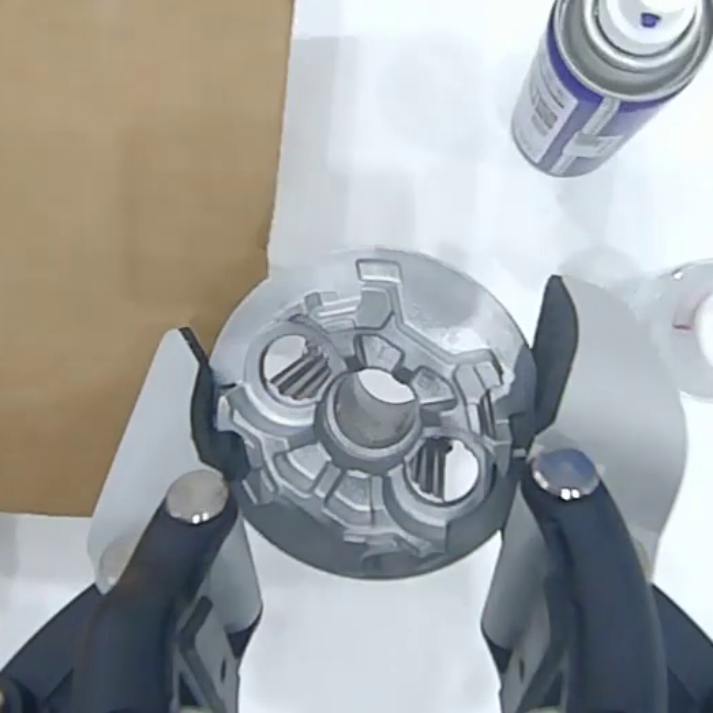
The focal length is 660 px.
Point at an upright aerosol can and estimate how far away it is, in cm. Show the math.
Position in the image: (616, 60)
Edge pixels: (546, 23), (665, 103)
Span in the image = sqrt((665 - 546)^2 + (103 - 23)^2) = 143 px
Actual span: about 3.9 cm
Depth = focal length * actual span / span in the image = 660 * 3.9 / 143 = 18.0 cm
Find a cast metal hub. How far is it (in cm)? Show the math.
Position in the image: (364, 456)
Edge pixels: (341, 575), (395, 251)
Span in the image = sqrt((395 - 341)^2 + (575 - 251)^2) = 328 px
Actual span: about 5.6 cm
Depth = focal length * actual span / span in the image = 660 * 5.6 / 328 = 11.3 cm
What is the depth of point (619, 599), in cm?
7.2
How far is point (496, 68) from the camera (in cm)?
26.6
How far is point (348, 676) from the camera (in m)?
0.272
